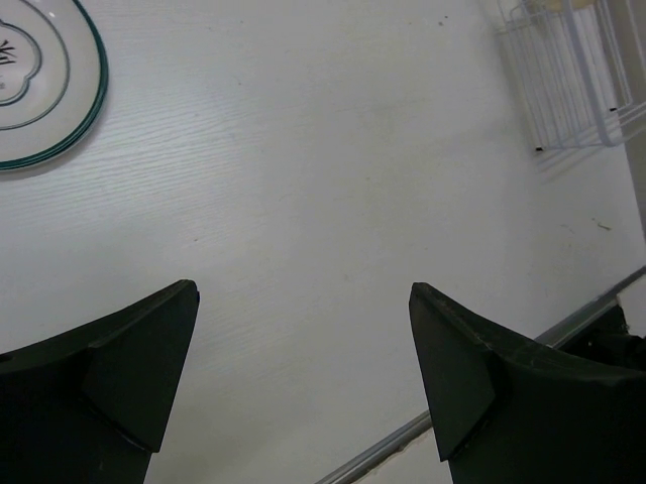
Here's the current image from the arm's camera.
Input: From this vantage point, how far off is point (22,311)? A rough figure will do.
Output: Approximately 32 centimetres.
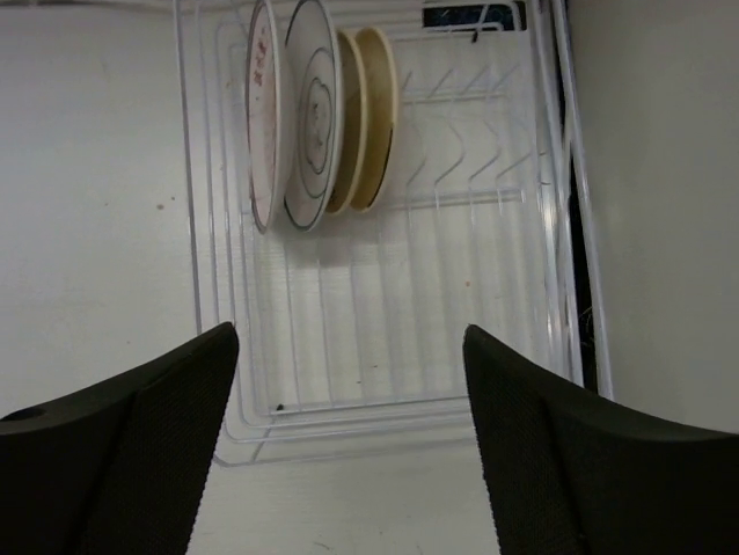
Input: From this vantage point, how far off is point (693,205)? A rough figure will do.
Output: Approximately 33 centimetres.
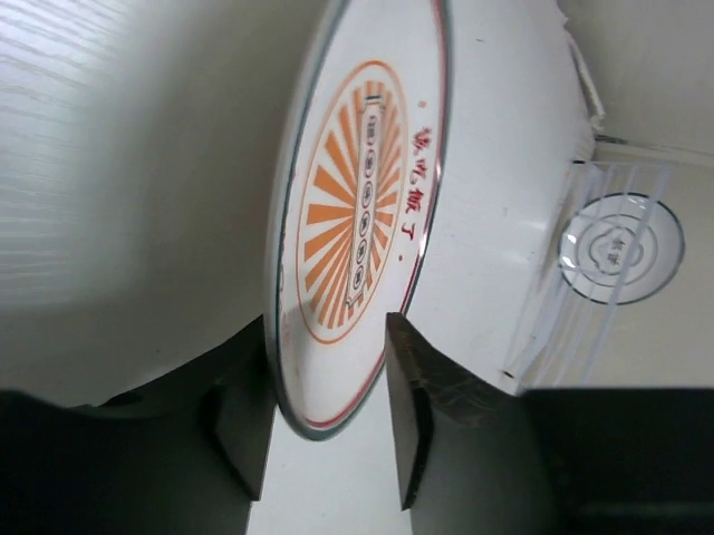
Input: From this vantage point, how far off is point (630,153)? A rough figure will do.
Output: Approximately 86 centimetres.
